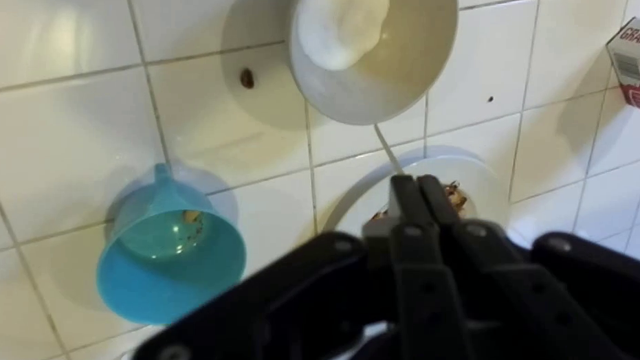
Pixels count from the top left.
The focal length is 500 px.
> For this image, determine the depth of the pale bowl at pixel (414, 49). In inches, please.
14.3 inches
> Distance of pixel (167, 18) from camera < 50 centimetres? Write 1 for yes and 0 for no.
1
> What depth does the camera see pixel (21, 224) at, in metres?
0.352 metres
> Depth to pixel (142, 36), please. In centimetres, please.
32.3 centimetres
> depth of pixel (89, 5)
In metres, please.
0.303 metres
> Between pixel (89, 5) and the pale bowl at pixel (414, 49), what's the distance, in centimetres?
21.9 centimetres
